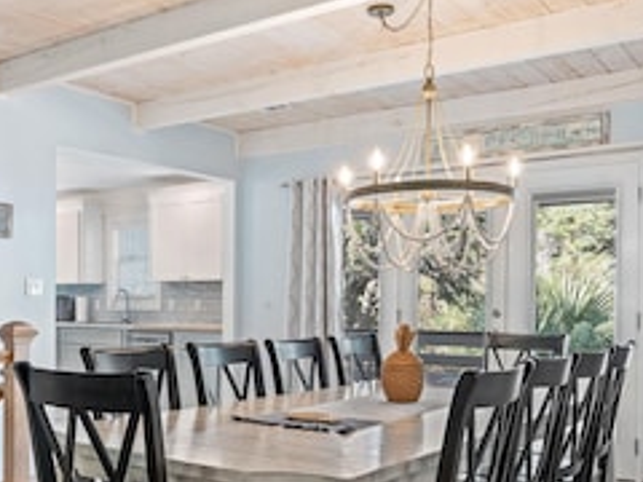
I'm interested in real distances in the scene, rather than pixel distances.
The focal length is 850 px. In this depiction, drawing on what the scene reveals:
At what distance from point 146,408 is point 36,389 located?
0.31 metres

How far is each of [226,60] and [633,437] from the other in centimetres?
342

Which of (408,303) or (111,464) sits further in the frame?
(408,303)

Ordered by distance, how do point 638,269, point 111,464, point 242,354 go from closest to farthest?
point 111,464, point 242,354, point 638,269

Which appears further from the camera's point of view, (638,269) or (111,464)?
(638,269)

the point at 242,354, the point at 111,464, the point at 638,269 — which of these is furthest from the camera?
the point at 638,269

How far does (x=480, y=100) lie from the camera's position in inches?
232

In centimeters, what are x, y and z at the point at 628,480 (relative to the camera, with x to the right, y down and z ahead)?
(188, 151, 544)

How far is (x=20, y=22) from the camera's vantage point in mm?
4307

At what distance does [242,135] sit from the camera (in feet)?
22.8

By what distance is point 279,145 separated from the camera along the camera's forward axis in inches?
268

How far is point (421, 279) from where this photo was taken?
6251mm

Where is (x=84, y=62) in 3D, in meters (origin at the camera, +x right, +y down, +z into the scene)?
(-1.30, -0.96, 4.53)

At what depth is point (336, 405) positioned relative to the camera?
327cm

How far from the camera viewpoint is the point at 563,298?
5729 mm

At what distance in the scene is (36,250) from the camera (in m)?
5.19

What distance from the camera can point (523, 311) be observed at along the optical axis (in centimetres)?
581

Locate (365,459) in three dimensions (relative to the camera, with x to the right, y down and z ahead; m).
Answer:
(0.11, 0.56, 2.16)

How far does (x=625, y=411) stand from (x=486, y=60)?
97.0 inches

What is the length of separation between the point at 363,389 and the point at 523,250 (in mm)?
2330

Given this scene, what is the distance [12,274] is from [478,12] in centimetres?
306

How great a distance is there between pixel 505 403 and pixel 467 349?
247 centimetres

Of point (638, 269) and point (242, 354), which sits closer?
point (242, 354)
